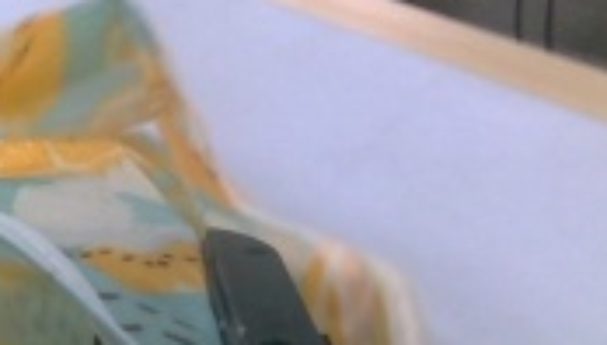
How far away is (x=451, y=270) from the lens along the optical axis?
28.9 cm

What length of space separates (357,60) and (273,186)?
0.098 metres

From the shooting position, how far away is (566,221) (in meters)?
0.312

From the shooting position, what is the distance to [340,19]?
44.4 cm

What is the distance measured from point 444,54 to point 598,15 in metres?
1.299

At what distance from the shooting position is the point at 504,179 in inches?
12.91

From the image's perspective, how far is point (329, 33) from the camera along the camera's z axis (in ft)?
1.326

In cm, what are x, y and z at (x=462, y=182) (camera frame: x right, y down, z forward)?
(6.1, 0.5, 32.4)

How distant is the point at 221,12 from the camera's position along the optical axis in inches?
16.38

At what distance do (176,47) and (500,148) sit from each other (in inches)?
6.32

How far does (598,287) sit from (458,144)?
0.275ft

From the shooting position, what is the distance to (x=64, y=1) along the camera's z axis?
419mm

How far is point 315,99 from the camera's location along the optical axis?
0.362 m

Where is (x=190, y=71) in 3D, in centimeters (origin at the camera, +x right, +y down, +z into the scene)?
(-5.6, -4.9, 37.3)

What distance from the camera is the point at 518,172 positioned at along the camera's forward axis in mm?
331

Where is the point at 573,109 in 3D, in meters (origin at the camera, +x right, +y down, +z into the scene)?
(0.113, -0.026, 0.365)
